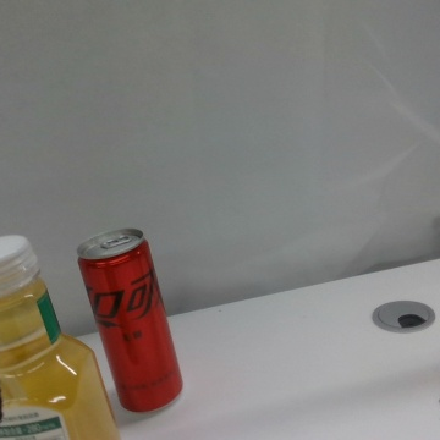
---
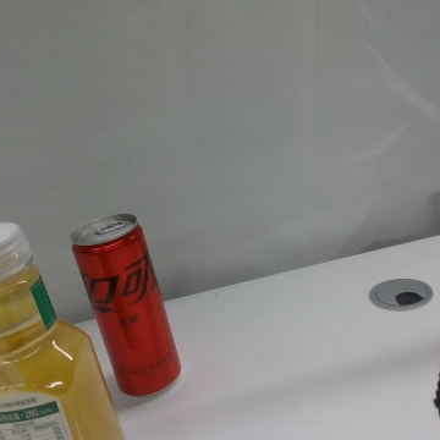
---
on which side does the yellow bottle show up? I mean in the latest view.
left

